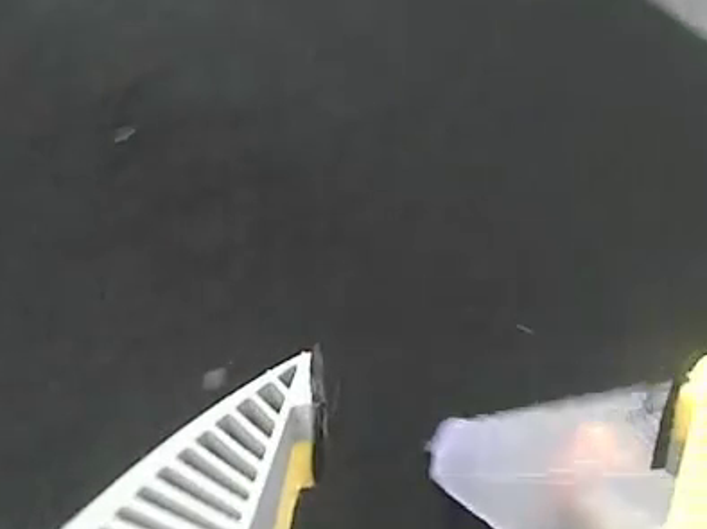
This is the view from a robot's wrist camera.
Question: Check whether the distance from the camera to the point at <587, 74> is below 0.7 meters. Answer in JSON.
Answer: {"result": true}

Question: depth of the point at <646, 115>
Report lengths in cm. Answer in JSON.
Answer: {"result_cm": 35.7}

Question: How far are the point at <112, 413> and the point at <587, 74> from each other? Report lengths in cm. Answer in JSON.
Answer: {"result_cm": 24.2}

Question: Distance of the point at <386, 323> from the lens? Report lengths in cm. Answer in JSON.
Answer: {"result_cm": 30.6}

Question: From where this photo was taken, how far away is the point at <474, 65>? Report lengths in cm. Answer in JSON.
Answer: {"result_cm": 35.1}

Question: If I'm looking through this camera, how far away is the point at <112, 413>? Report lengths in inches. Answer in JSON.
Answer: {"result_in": 11.2}

